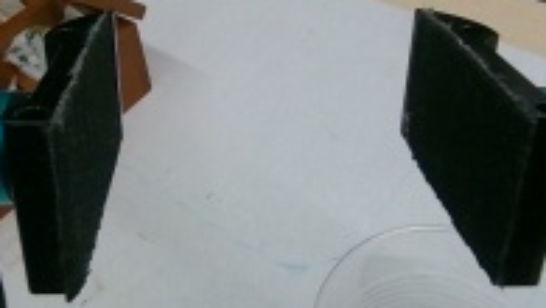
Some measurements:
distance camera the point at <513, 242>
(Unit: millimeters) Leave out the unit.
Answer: 84
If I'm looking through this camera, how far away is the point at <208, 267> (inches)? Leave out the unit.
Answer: 11.3
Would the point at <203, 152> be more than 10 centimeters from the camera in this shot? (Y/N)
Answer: Y
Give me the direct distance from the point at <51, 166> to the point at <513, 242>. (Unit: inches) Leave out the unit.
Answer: 2.4
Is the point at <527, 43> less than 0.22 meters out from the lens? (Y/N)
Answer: N
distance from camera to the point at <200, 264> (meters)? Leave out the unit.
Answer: 0.287
